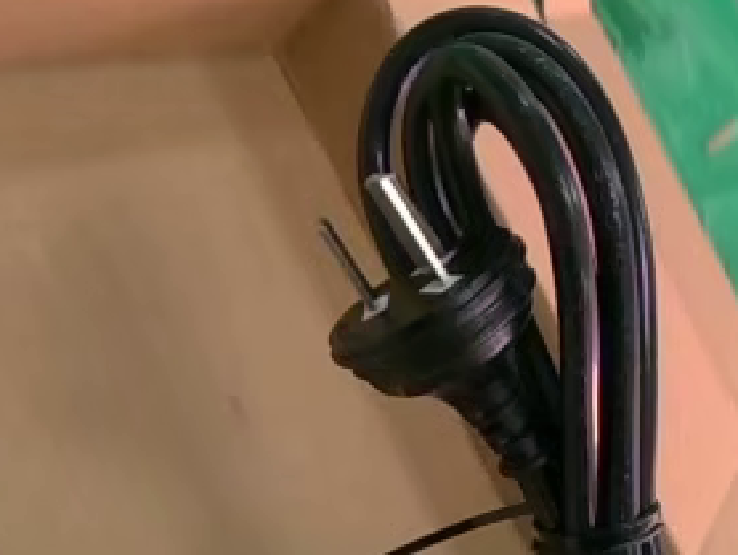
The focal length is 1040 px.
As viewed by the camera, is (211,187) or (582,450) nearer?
(582,450)

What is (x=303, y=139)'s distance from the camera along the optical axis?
381 millimetres

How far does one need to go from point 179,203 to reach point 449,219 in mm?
215

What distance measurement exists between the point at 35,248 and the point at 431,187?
0.638ft

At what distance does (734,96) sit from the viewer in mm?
613

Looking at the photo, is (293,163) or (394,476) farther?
(293,163)

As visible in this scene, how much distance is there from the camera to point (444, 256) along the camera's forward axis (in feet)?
0.429

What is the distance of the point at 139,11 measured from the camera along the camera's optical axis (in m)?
0.322

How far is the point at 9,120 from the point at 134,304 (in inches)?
2.39

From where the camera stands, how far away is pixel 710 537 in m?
0.363

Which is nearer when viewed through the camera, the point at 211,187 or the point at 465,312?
the point at 465,312

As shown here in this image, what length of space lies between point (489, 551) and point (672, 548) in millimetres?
62

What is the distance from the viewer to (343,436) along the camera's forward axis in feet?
1.108

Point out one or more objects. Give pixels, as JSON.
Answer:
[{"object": "cord", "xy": [521, 285]}]

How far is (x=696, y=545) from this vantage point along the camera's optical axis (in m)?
0.349

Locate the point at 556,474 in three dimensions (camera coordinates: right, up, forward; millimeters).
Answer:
(25, -26, 134)

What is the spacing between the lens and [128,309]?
0.311 metres

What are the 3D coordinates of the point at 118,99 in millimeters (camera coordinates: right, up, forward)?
(-74, 54, 339)
